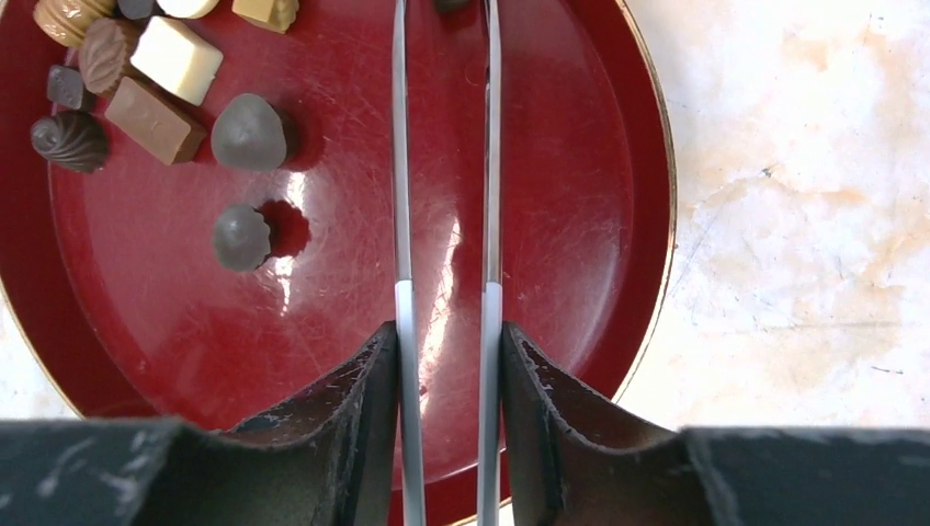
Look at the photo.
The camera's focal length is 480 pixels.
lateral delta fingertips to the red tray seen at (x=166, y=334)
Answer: left by 15.0 centimetres
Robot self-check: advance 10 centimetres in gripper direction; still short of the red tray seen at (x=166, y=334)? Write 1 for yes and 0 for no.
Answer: 0
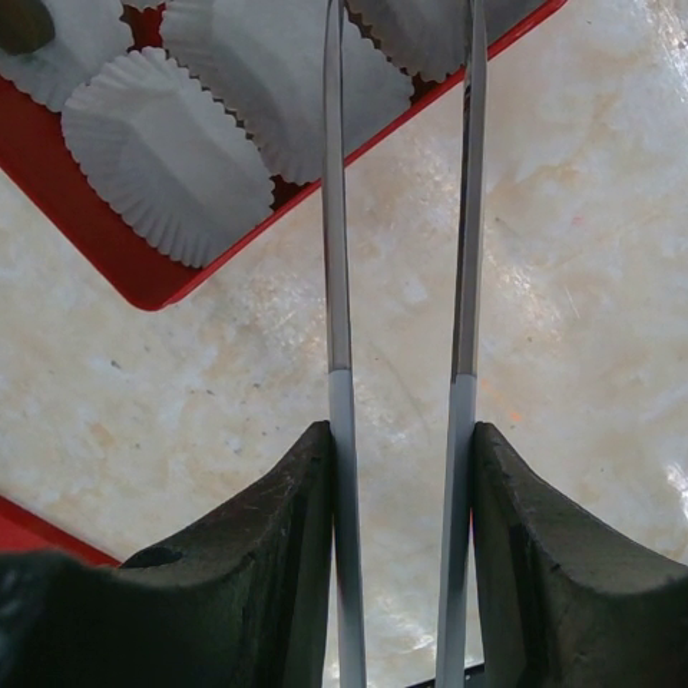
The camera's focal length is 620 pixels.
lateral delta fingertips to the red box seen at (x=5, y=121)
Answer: left by 15.5 centimetres
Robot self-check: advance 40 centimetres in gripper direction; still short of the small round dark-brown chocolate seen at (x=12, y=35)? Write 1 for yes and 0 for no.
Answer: 0
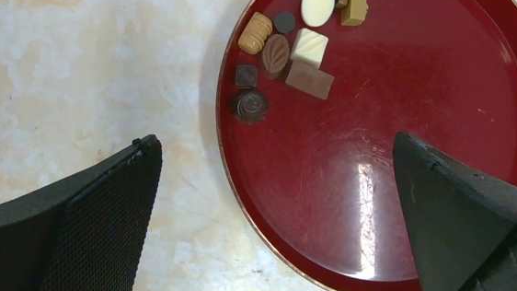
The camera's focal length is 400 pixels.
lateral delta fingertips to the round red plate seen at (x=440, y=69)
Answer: right by 14.8 centimetres
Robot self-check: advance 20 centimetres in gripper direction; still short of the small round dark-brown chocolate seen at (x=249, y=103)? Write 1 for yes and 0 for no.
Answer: 0
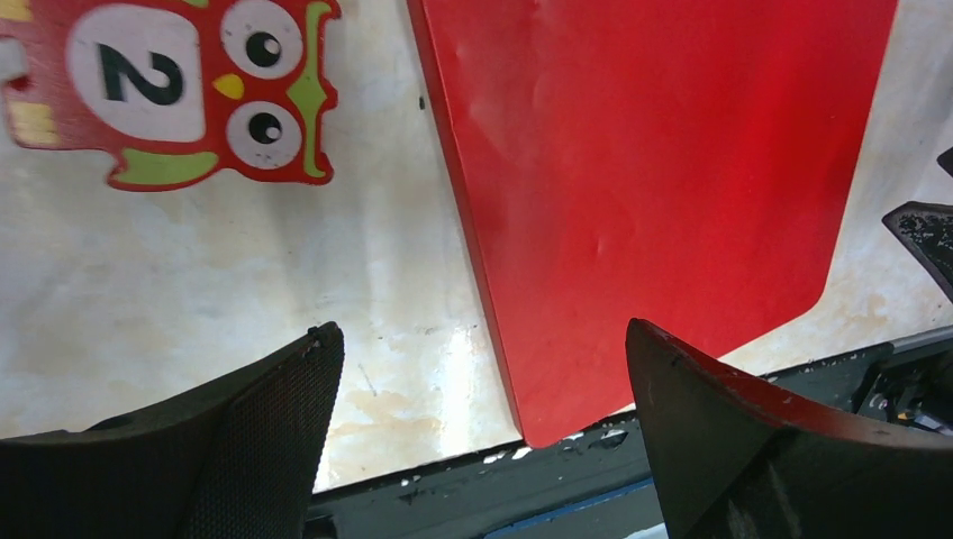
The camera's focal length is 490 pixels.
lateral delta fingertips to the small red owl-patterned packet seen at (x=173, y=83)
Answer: left by 7.3 centimetres
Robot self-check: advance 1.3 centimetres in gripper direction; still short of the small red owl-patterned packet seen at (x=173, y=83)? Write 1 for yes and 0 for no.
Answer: 1
